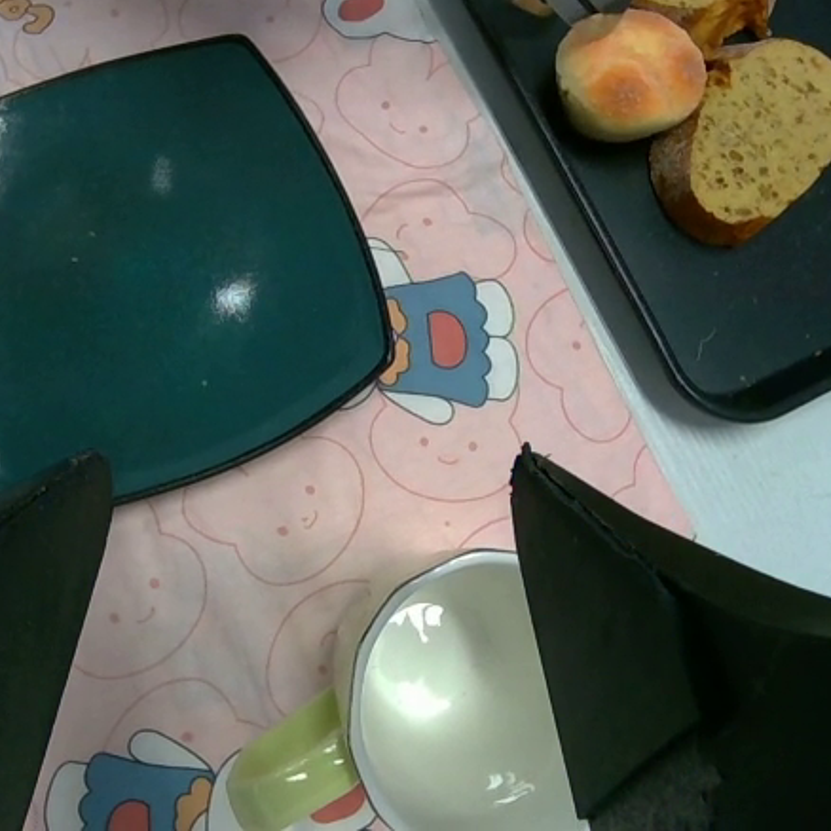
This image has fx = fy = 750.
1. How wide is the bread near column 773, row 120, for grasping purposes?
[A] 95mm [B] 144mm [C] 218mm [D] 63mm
[D]
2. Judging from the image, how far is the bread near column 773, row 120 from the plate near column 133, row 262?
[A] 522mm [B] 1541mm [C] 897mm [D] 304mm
[D]
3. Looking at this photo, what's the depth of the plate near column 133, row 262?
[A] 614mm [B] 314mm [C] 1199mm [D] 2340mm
[B]
